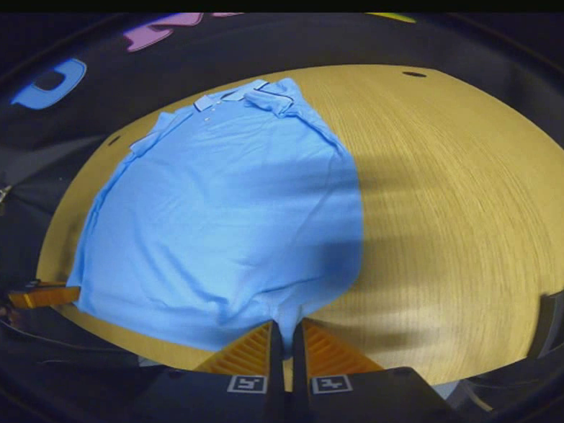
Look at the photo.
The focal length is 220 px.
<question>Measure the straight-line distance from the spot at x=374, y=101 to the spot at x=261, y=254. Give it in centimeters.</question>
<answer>about 29.4cm</answer>
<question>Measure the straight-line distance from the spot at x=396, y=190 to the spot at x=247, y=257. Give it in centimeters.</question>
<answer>about 14.8cm</answer>
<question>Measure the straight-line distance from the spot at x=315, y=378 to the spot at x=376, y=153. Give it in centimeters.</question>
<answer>about 22.1cm</answer>
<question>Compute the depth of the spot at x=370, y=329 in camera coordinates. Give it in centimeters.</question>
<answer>about 12.5cm</answer>
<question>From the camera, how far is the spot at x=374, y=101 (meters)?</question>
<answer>about 0.261m</answer>
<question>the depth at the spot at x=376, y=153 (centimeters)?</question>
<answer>about 20.5cm</answer>
